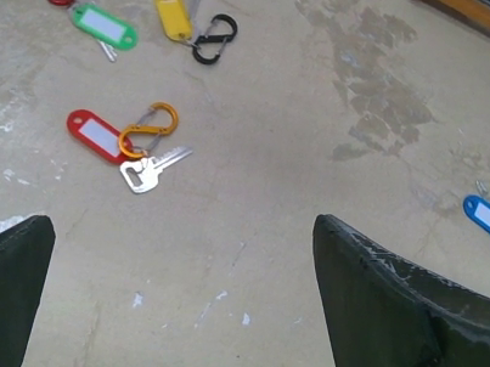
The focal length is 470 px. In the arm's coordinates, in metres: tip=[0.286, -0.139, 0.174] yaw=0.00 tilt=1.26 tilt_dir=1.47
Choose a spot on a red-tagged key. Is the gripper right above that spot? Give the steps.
Red-tagged key: pixel (86, 128)
Spot straight below the gripper: (114, 288)
Gap right in the image ~ -0.027 m
Gap up in the image ~ 0.101 m
Image right, in the arm's axes = (cos(yaw), sin(yaw)) = (cos(0.00), sin(0.00)) = (1.000, 0.000)
Image up, in the arm's axes = (-sin(yaw), cos(yaw)) = (0.000, 1.000)
Move = gap right * image right + gap up * image up = -0.027 * (1.000, 0.000) + 0.101 * (0.000, 1.000) = (-0.027, 0.101) m
New position = tip + move = (0.286, -0.139) + (-0.027, 0.101) = (0.259, -0.038) m
Distance to move = sqrt((-0.027)**2 + 0.101**2) = 0.105 m
Lined up (within 0.02 m)? 0.105 >= 0.02, so no
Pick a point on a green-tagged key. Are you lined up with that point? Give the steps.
Green-tagged key: pixel (89, 18)
Spot straight below the gripper: (114, 288)
Gap right in the image ~ -0.034 m
Gap up in the image ~ 0.186 m
Image right, in the arm's axes = (cos(yaw), sin(yaw)) = (cos(0.00), sin(0.00)) = (1.000, 0.000)
Image up, in the arm's axes = (-sin(yaw), cos(yaw)) = (0.000, 1.000)
Move = gap right * image right + gap up * image up = -0.034 * (1.000, 0.000) + 0.186 * (0.000, 1.000) = (-0.034, 0.186) m
New position = tip + move = (0.286, -0.139) + (-0.034, 0.186) = (0.252, 0.047) m
Distance to move = sqrt((-0.034)**2 + 0.186**2) = 0.189 m
Lined up (within 0.02 m)? 0.189 >= 0.02, so no
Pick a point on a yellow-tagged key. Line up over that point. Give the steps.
Yellow-tagged key: pixel (170, 6)
Spot straight below the gripper: (114, 288)
Gap right in the image ~ 0.025 m
Gap up in the image ~ 0.211 m
Image right, in the arm's axes = (cos(yaw), sin(yaw)) = (cos(0.00), sin(0.00)) = (1.000, 0.000)
Image up, in the arm's axes = (-sin(yaw), cos(yaw)) = (0.000, 1.000)
Move = gap right * image right + gap up * image up = 0.025 * (1.000, 0.000) + 0.211 * (0.000, 1.000) = (0.025, 0.211) m
New position = tip + move = (0.286, -0.139) + (0.025, 0.211) = (0.311, 0.072) m
Distance to move = sqrt(0.025**2 + 0.211**2) = 0.212 m
Lined up before the move (within 0.02 m)? 0.212 >= 0.02, so no
